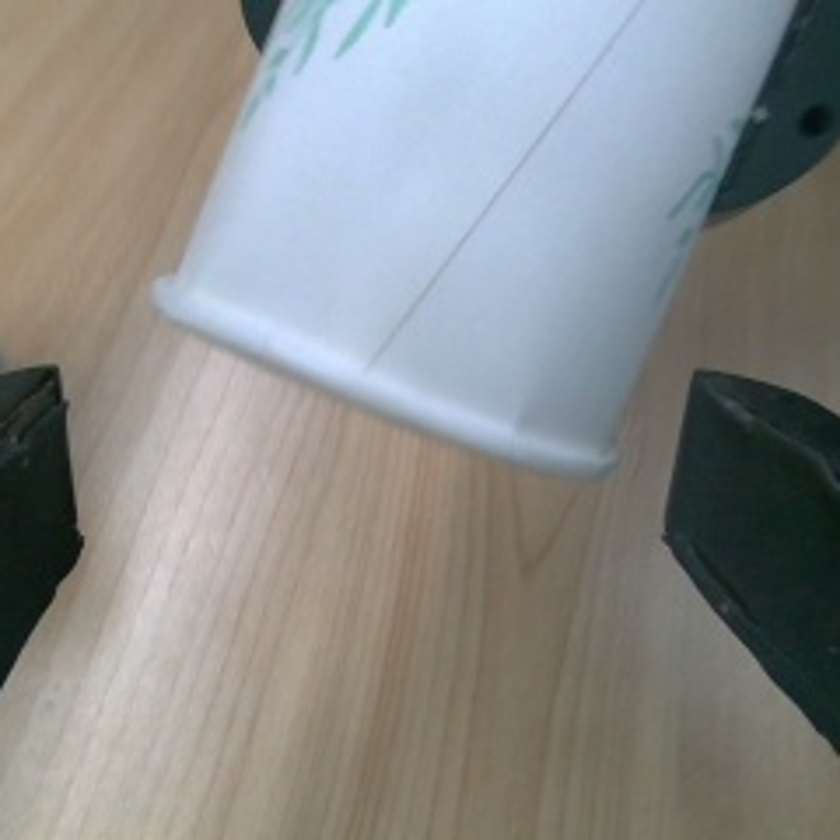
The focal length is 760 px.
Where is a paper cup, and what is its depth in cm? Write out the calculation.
Pixel: (470, 166)
Endpoints: (260, 76), (686, 246)
Apparent size = √((686 - 260)² + (246 - 76)²) = 459 px
Real size ≈ 5.1 cm
Depth = focal length · real size / apparent size = 760 · 5.1 / 459 = 8.4 cm
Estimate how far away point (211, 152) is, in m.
0.268
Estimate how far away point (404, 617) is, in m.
0.188
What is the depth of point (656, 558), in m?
0.195
